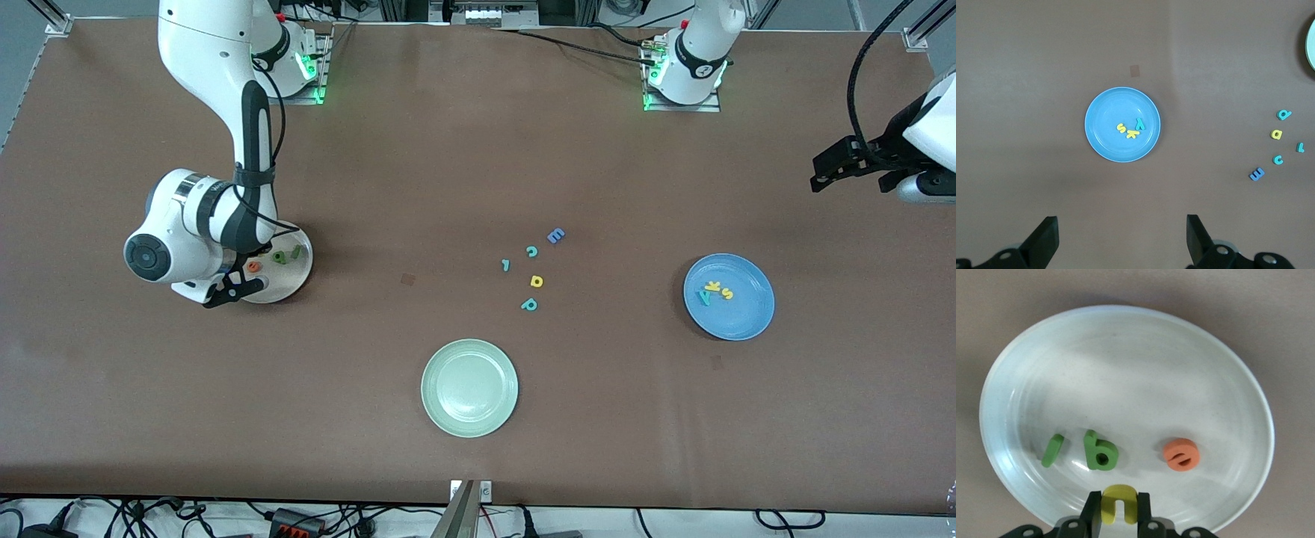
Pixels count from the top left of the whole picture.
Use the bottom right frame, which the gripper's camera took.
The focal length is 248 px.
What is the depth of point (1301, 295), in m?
0.137
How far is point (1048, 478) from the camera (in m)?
0.210
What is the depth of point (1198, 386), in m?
0.163
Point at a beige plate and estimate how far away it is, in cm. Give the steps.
Location: (1122, 372)
Edge pixels: (980, 409), (1274, 426)
Apparent span = √((1274 − 980)² + (426 − 409)²) = 294 px
Real span ≈ 18.6 cm
Depth = focal length × real span ÷ apparent span = 248 × 18.6 ÷ 294 = 15.7 cm
